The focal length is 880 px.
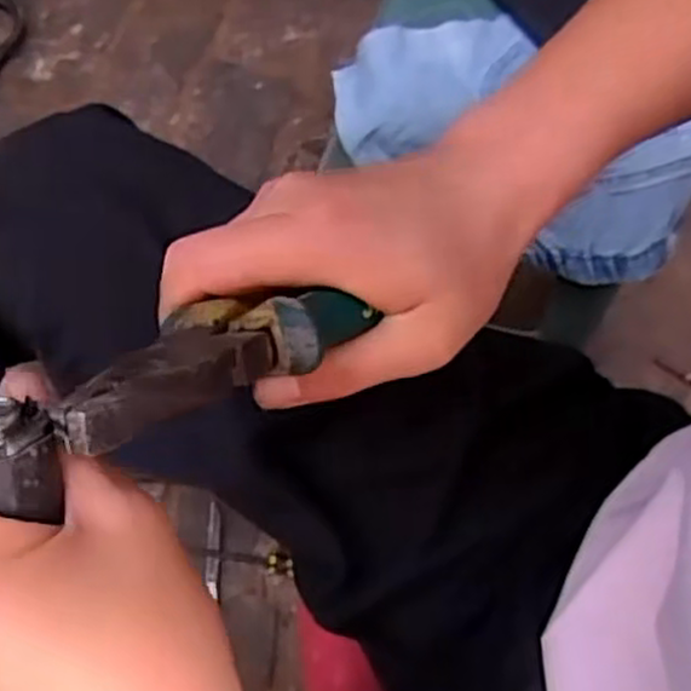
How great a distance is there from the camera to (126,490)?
0.206 meters

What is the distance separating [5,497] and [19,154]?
0.268m

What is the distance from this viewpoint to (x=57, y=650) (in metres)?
0.176

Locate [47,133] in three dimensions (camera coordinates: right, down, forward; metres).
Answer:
(-0.150, -0.107, 0.420)

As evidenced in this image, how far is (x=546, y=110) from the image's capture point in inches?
13.04

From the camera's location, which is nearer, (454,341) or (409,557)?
(454,341)

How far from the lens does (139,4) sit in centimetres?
105.8

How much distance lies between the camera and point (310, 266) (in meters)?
0.270

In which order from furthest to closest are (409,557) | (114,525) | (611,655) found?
(409,557) → (611,655) → (114,525)

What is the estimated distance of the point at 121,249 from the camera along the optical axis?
401 mm

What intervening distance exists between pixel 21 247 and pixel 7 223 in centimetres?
1.4

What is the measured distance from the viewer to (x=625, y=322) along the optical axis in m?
0.979

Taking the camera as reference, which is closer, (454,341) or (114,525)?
(114,525)

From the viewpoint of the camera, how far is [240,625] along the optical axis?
30.20 inches

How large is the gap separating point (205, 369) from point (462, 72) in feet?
1.588

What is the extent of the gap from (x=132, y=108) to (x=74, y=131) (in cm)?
59.9

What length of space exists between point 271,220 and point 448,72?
415 mm

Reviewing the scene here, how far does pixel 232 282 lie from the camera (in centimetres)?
26.6

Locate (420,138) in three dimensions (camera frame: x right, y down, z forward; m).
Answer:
(0.049, -0.148, 0.645)

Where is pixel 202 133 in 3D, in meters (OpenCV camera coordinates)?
(-0.168, -0.245, 0.997)

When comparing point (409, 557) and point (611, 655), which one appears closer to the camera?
point (611, 655)

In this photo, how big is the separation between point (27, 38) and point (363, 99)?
21.76 inches

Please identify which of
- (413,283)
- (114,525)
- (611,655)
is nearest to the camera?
(114,525)
